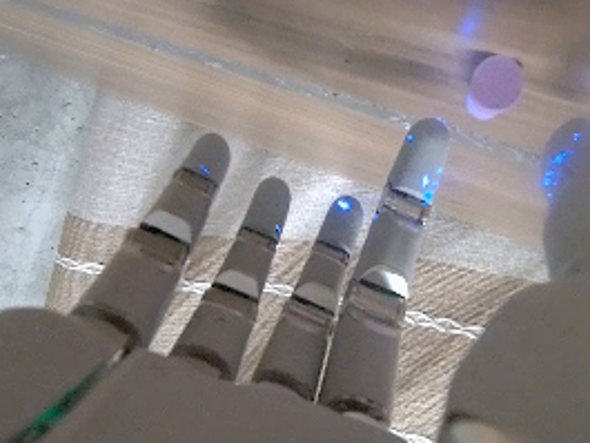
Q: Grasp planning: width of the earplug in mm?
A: 15mm
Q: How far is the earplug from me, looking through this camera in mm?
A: 134mm
